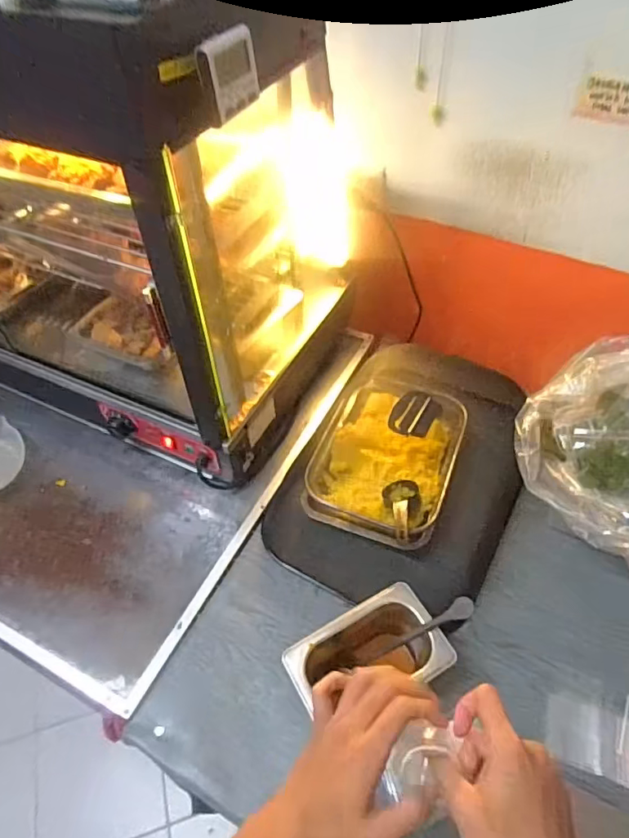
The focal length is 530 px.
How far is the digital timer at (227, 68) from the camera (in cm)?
48.2
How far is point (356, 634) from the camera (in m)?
0.607
